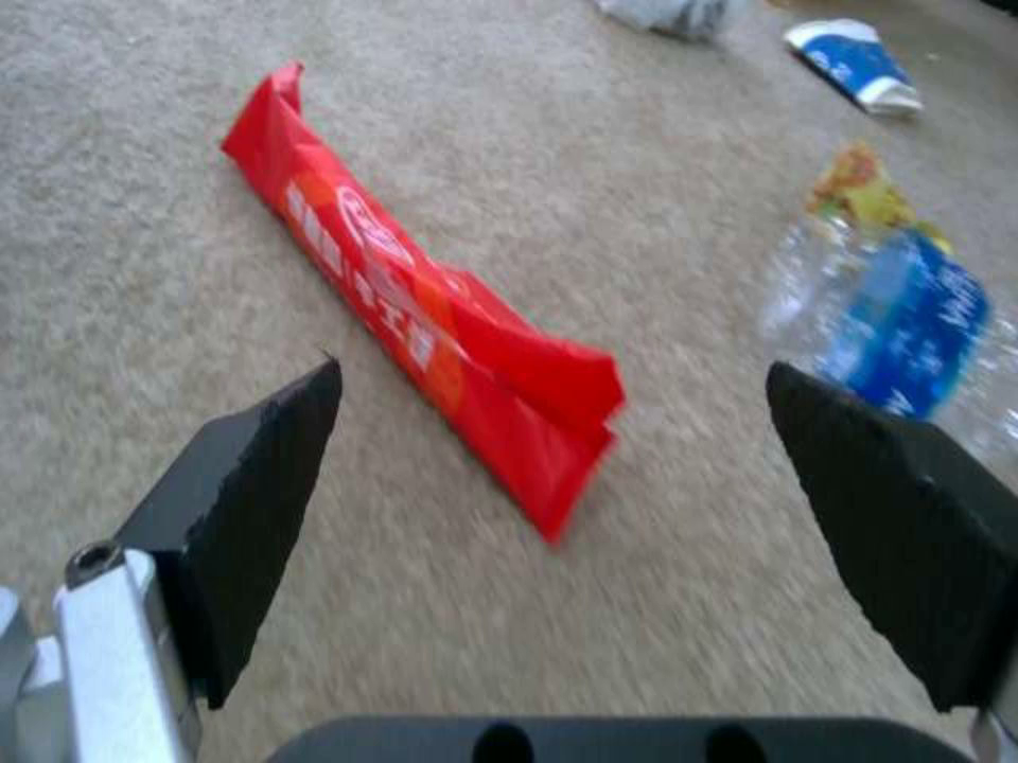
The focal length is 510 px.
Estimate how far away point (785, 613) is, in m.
0.19
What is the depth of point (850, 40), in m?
0.55
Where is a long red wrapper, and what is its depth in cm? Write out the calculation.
Location: (425, 319)
Edge pixels: (264, 78), (595, 468)
Span in pixels = sqrt((595 - 264)^2 + (468 - 78)^2) = 512 px
Real span: about 21.0 cm
Distance from the camera = focal length * real span / span in pixels = 510 * 21.0 / 512 = 20.9 cm
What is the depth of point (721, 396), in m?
0.25
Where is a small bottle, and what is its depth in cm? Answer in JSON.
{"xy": [902, 319], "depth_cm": 22.9}
